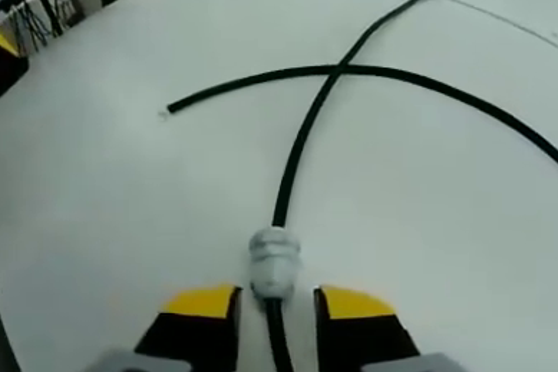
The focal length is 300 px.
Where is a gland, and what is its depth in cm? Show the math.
Position in the image: (273, 256)
Edge pixels: (248, 264), (300, 264)
Apparent size = 300 - 248 = 52 px
Physical size ≈ 2.3 cm
Distance from the camera = focal length × physical size / apparent size = 300 × 2.3 / 52 = 13.3 cm
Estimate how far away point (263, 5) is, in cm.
33.9
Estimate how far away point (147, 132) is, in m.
0.209
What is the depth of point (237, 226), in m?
0.153
